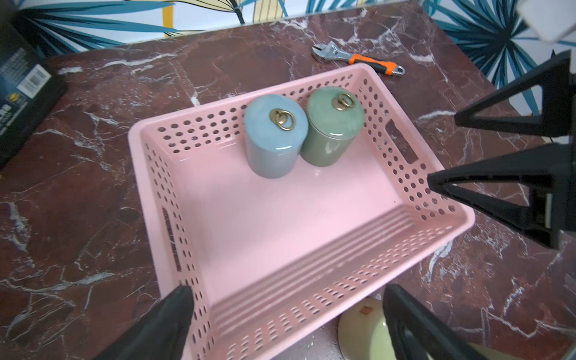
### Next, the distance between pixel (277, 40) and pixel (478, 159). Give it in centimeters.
45.6 cm

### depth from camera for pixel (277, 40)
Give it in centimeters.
42.9 cm

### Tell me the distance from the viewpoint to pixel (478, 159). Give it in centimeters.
38.5 cm

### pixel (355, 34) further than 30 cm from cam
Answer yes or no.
yes

